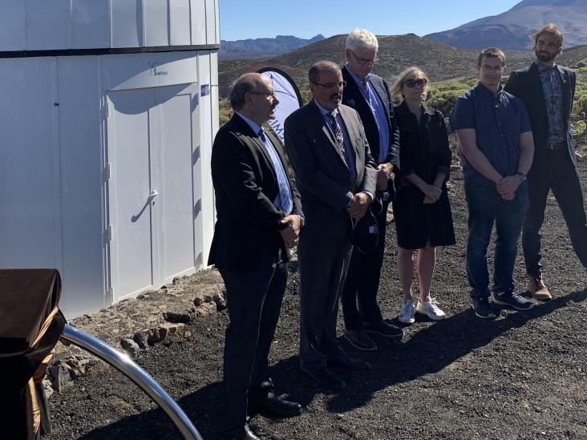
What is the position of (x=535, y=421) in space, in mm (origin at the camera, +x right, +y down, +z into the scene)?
(1204, 1010, 4803)

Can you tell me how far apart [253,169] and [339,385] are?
4.72 feet

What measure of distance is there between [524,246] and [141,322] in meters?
2.84

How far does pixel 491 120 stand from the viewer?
635 centimetres

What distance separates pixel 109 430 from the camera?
4765 mm

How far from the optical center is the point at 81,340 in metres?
3.09

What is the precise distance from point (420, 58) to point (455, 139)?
146 ft

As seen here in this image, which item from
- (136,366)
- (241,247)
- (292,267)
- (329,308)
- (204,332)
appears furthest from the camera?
(292,267)

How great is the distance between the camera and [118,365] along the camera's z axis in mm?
3095

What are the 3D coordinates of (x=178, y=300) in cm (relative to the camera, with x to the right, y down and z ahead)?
(-83, 58, 679)

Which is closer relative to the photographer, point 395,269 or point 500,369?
point 500,369

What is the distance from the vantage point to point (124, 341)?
5911 millimetres

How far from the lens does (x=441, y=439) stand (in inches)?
181

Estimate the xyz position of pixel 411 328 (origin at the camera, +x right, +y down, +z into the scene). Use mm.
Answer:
(784, 726, 6335)

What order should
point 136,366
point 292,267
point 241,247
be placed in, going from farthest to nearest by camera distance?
point 292,267
point 241,247
point 136,366

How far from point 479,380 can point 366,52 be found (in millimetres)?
2012

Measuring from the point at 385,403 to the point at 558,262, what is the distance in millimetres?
3477

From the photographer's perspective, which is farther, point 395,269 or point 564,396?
point 395,269

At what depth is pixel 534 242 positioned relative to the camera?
6.94 m

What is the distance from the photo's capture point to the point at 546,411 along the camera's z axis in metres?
4.93

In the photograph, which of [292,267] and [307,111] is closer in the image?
[307,111]

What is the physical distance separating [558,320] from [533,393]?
1.34 m

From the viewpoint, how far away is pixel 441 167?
6139mm
